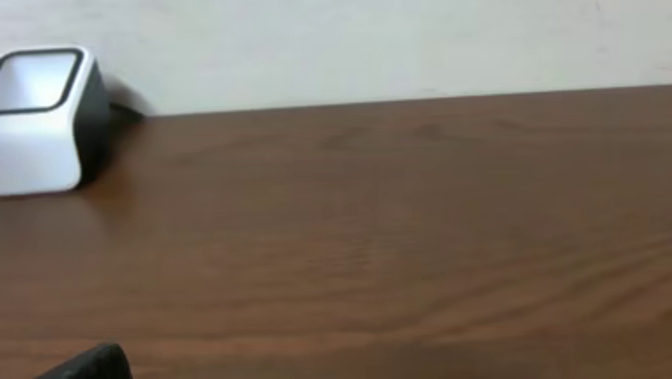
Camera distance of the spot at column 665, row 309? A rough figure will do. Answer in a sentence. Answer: The camera is 314 millimetres from the spot at column 665, row 309.
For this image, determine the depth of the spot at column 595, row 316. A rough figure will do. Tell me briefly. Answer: Roughly 317 millimetres.
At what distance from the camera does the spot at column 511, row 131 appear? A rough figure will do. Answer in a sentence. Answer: I'd estimate 520 millimetres.
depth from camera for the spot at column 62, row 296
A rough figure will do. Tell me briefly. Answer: Roughly 388 millimetres from the viewpoint.
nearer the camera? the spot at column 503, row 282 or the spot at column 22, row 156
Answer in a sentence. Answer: I'd say the spot at column 503, row 282.
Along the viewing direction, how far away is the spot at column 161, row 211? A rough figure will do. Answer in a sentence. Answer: It's roughly 463 millimetres from the lens.
